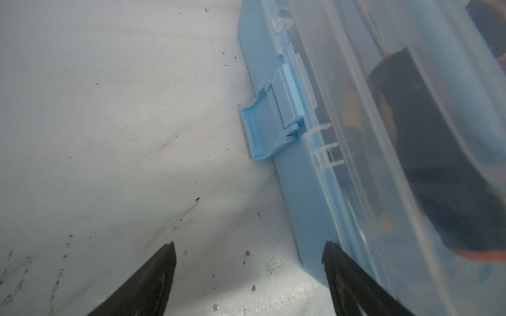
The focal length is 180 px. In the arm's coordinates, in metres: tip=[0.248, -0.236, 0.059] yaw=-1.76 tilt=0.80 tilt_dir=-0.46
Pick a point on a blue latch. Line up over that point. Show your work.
Blue latch: pixel (271, 116)
Where the gripper would land: (232, 241)
Offset right in the image ~ 0.021 m
Offset up in the image ~ 0.085 m
Image right, in the arm's axes = (cos(yaw), sin(yaw)) = (cos(-1.76), sin(-1.76)) = (-0.188, -0.982)
Image up, in the arm's axes = (-sin(yaw), cos(yaw)) = (0.982, -0.188)
Move = offset right * image right + offset up * image up = 0.021 * (-0.188, -0.982) + 0.085 * (0.982, -0.188) = (0.080, -0.037) m
New position = tip + move = (0.248, -0.236) + (0.080, -0.037) = (0.328, -0.273) m
Distance to move = sqrt(0.080**2 + (-0.037)**2) = 0.088 m
Already lined up (within 0.02 m)? 0.088 >= 0.02, so no
